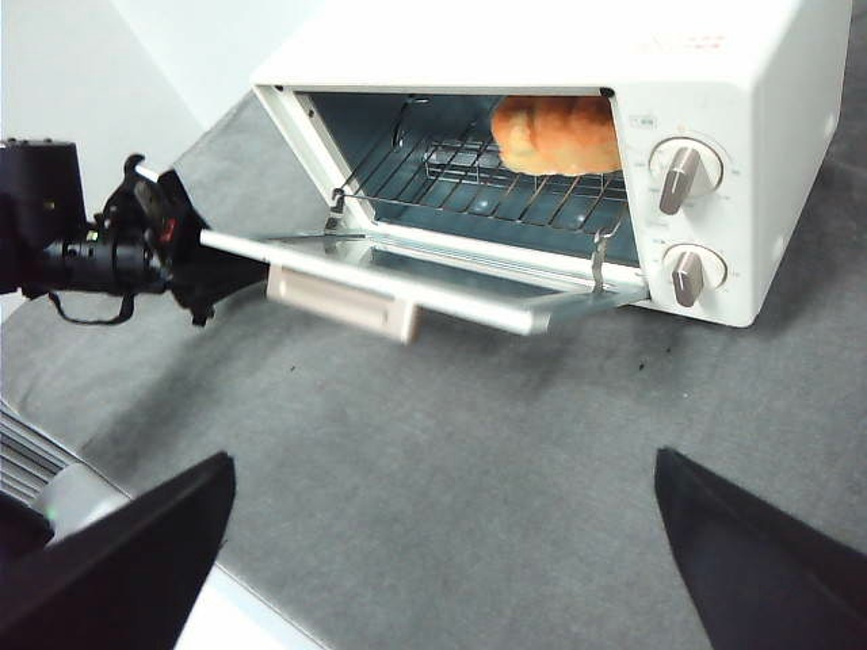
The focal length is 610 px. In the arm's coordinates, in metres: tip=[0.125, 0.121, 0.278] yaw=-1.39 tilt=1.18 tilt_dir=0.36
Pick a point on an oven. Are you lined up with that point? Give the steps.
Oven: pixel (569, 33)
Where the gripper would land, going straight down: below the image
Gap right in the image ≈ 0.053 m
Gap up in the image ≈ 0.281 m
Image right, in the arm's axes = (cos(yaw), sin(yaw)) = (cos(-1.39), sin(-1.39)) = (0.180, -0.984)
Image up, in the arm's axes = (-sin(yaw), cos(yaw)) = (0.984, 0.180)
Move = gap right × image right + gap up × image up = 0.053 × (0.180, -0.984) + 0.281 × (0.984, 0.180) = (0.286, -0.002) m
New position = tip + move = (0.125, 0.121) + (0.286, -0.002) = (0.411, 0.119) m
Distance to move = √(0.286² + (-0.002)²) = 0.286 m
Lined up (within 0.02 m)? 0.286 ≥ 0.02, so no
